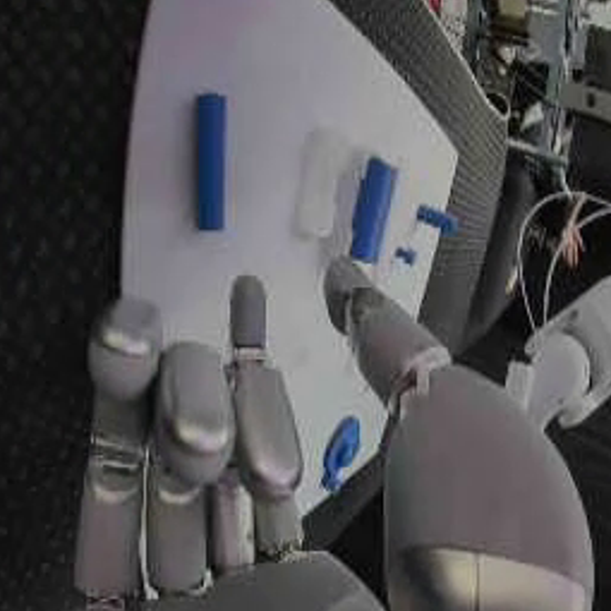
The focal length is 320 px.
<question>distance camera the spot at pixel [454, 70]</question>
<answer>12.6 inches</answer>
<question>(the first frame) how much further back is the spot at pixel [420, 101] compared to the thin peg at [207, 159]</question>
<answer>5.9 inches</answer>
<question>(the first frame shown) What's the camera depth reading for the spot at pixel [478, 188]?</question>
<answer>19.2 inches</answer>
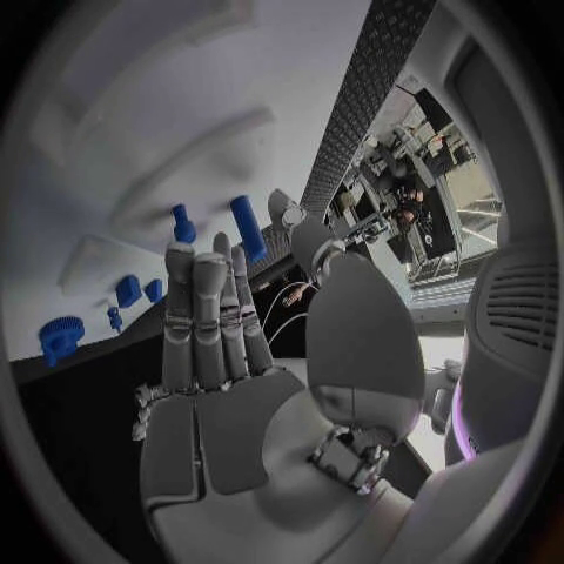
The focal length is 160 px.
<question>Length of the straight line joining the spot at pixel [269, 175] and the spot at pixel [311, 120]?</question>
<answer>1.9 inches</answer>
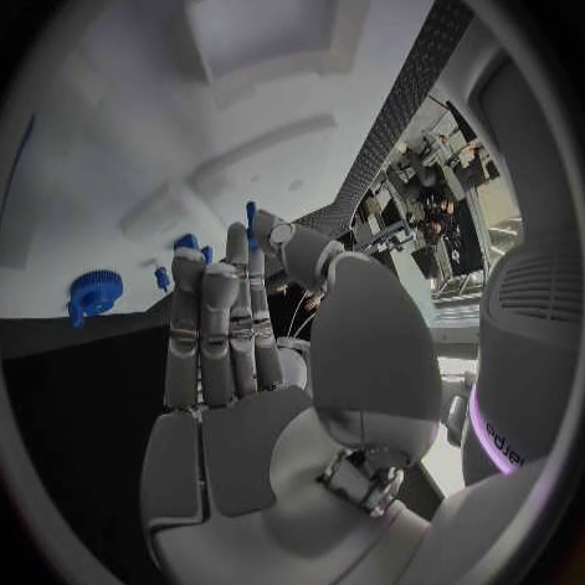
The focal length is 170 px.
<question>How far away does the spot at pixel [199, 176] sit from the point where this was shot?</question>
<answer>3.6 inches</answer>
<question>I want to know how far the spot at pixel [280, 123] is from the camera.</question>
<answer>3.3 inches</answer>
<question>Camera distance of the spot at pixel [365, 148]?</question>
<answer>6.1 inches</answer>
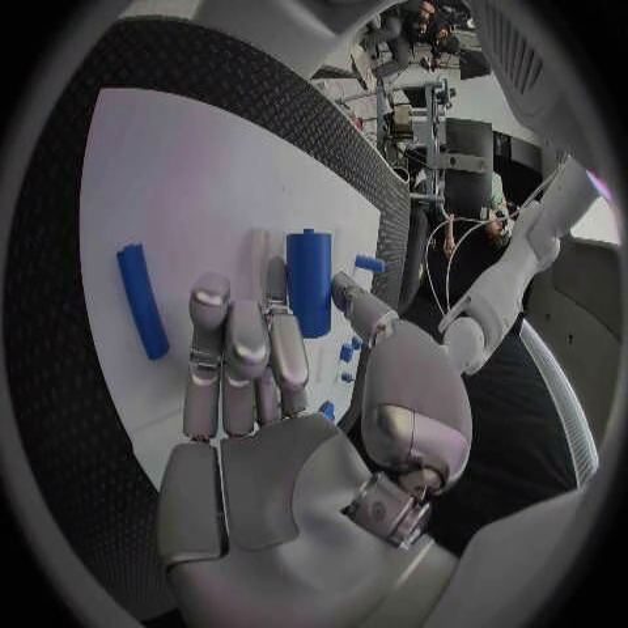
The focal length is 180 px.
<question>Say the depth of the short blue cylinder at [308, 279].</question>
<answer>4.7 inches</answer>
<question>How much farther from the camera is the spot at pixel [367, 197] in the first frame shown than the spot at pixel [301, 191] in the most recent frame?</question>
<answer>2.8 inches</answer>
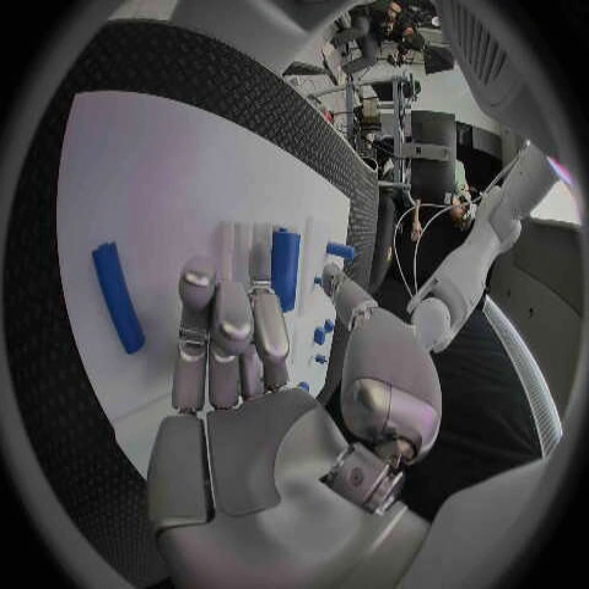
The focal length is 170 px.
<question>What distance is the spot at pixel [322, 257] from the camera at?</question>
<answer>9.2 inches</answer>
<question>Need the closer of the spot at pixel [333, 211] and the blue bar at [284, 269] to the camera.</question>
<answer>the blue bar at [284, 269]</answer>
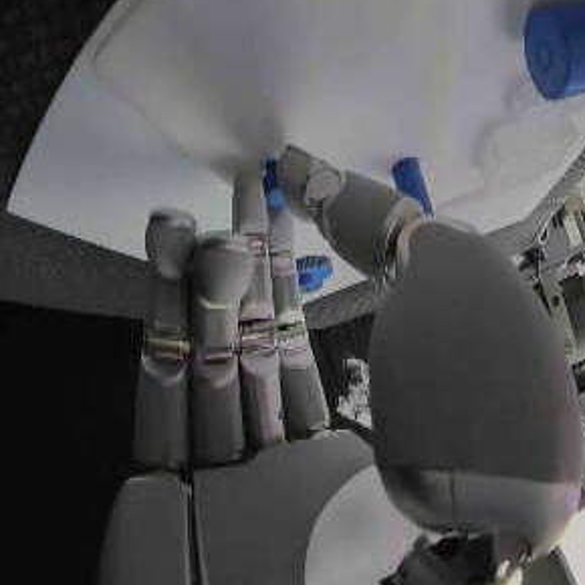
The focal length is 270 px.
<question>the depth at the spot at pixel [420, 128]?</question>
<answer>4.7 inches</answer>
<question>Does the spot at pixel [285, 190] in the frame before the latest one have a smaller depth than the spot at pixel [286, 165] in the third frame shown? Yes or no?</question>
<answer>no</answer>
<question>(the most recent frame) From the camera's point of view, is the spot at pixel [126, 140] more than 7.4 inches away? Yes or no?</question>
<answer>no</answer>
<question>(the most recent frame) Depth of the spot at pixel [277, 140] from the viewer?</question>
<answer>4.6 inches</answer>
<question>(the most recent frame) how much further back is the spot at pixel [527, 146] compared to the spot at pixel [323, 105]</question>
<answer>1.2 inches</answer>
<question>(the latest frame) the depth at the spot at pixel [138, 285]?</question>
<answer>9.5 inches</answer>
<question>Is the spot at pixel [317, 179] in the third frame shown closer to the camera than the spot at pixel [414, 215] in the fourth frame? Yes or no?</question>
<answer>yes</answer>
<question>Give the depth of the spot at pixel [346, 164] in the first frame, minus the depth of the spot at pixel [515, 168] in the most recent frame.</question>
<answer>2.8 inches</answer>
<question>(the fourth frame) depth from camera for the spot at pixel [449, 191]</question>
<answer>29.9 inches</answer>
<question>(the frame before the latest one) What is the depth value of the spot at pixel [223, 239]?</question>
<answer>4.6 inches</answer>
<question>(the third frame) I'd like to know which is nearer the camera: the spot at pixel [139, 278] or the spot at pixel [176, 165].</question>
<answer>the spot at pixel [176, 165]</answer>
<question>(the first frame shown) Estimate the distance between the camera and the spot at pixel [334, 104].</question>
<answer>7.8 inches</answer>
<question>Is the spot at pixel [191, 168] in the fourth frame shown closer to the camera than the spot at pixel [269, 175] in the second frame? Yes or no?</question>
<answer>yes</answer>
